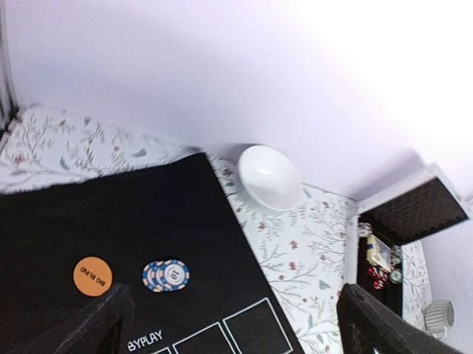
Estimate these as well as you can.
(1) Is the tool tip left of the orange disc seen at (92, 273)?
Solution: no
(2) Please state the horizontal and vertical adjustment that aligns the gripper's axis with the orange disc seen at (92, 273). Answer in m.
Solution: left: 0.171m, down: 0.130m
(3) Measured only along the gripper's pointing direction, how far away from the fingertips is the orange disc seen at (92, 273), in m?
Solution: 0.115m
